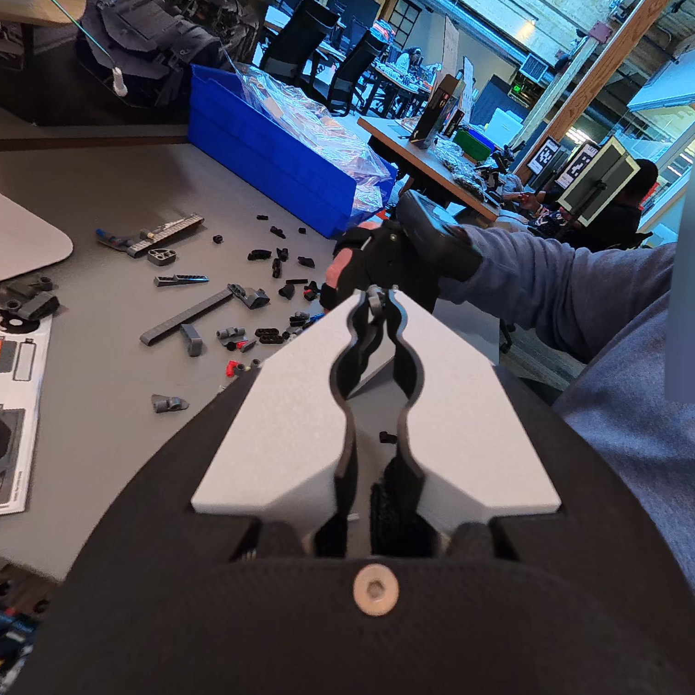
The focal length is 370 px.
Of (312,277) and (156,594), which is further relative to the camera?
(312,277)

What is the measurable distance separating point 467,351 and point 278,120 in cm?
55.2

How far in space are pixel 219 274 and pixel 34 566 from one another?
274 millimetres

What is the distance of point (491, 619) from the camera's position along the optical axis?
0.046 m

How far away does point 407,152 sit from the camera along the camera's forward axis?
62.13 inches

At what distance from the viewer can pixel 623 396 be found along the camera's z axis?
294 millimetres

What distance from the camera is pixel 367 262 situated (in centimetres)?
30.5

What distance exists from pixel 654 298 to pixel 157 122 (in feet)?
2.280

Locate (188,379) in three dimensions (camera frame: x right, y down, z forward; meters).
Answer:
(-0.119, 0.023, 0.297)

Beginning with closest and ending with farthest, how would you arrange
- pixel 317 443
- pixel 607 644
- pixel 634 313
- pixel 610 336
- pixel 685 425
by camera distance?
pixel 607 644 < pixel 317 443 < pixel 685 425 < pixel 634 313 < pixel 610 336

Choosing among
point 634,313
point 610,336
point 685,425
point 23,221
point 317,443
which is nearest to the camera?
point 317,443

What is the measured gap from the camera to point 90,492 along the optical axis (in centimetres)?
22.1

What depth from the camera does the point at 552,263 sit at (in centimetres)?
41.7

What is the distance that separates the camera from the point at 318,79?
10.259 ft

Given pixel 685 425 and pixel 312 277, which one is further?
pixel 312 277

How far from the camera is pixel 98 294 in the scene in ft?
1.031

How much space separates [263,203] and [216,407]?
1.734 feet

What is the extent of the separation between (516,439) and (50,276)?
35.7 centimetres

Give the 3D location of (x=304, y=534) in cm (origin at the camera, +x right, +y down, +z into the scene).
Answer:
(-0.8, 3.6, 7.4)

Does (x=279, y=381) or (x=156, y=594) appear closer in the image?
(x=156, y=594)

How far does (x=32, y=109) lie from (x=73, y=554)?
466mm

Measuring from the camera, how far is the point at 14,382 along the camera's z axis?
0.791ft

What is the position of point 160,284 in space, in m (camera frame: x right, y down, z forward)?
(-0.166, -0.059, 0.347)
